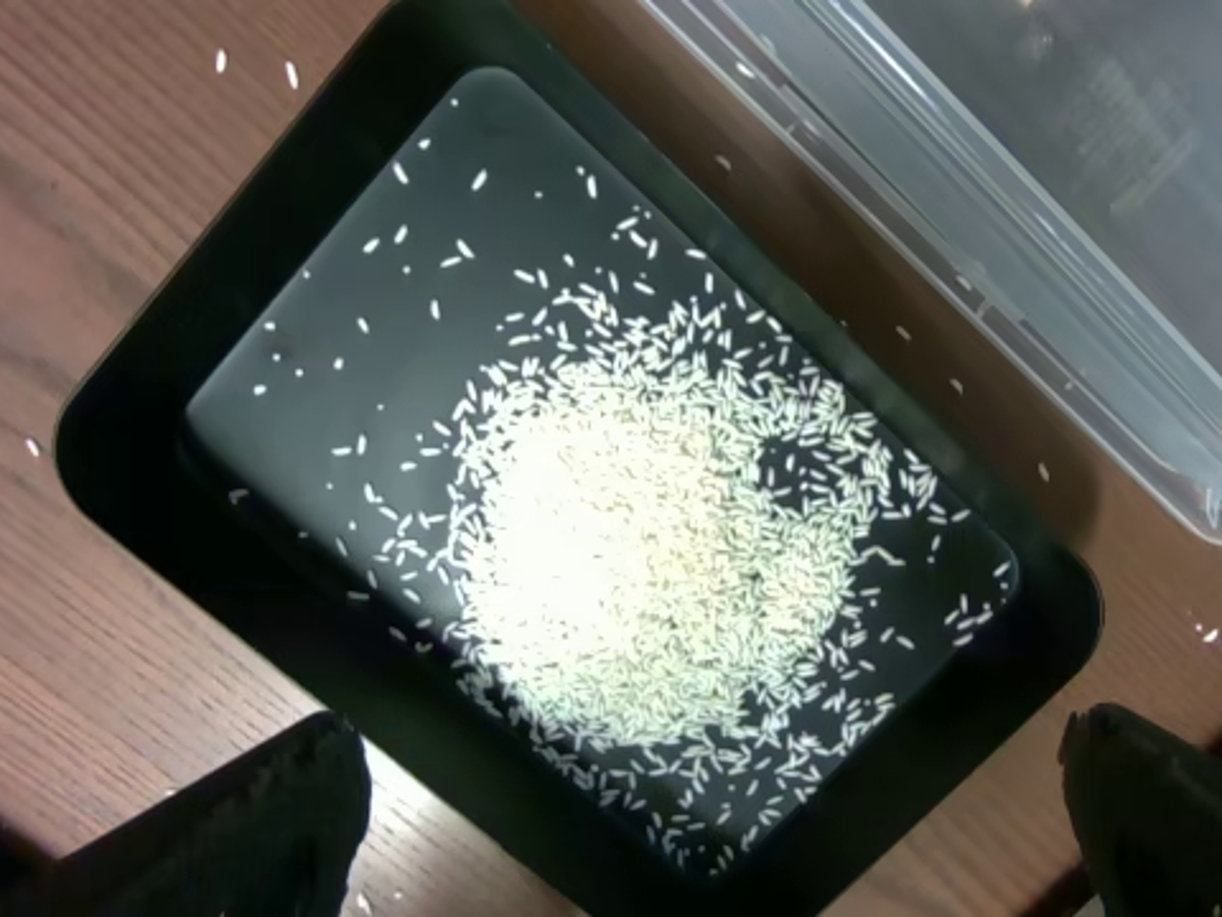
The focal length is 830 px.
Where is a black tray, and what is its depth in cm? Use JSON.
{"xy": [146, 482], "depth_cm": 25.9}
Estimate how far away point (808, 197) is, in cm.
26.2
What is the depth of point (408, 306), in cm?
26.4
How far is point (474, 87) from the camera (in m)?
0.252
